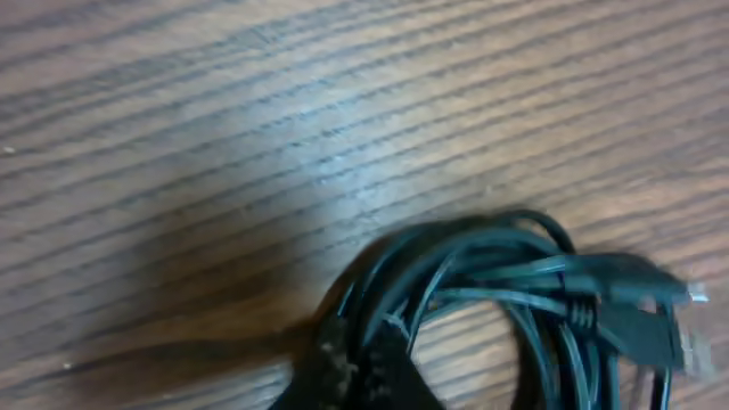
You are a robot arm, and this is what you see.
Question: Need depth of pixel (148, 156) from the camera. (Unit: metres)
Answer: 0.105 m.

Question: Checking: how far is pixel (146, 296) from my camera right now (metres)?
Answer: 0.104 m.

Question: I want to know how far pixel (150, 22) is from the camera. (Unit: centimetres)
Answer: 10.7 cm.

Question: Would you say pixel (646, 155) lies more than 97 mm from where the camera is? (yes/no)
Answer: Yes.

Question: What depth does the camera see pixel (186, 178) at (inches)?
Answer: 4.2 in.

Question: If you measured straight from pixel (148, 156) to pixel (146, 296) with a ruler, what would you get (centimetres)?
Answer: 4.0 cm.

